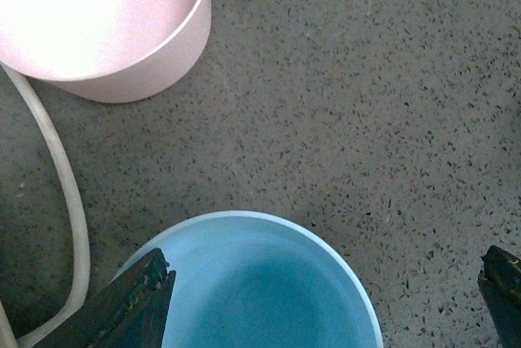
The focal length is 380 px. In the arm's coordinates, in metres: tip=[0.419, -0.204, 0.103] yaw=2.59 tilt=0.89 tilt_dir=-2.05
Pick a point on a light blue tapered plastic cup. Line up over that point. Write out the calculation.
Light blue tapered plastic cup: pixel (271, 317)
Going straight down, the gripper lands at: (315, 261)
Gap right in the picture ≈ -0.020 m
Gap up in the picture ≈ -0.017 m
Picture right, in the arm's axes = (cos(yaw), sin(yaw)) = (cos(2.59), sin(2.59)) = (-0.852, 0.524)
Picture up, in the arm's axes = (-sin(yaw), cos(yaw)) = (-0.524, -0.852)
Move = gap right * picture right + gap up * picture up = -0.020 * (-0.852, 0.524) + (-0.017) * (-0.524, -0.852) = (0.026, 0.004) m
Goal = tip + move = (0.419, -0.204) + (0.026, 0.004) = (0.445, -0.200) m
Length of the move = sqrt(0.026^2 + 0.004^2) = 0.026 m
Lined up before moving (within 0.02 m)? 0.026 >= 0.02, so no
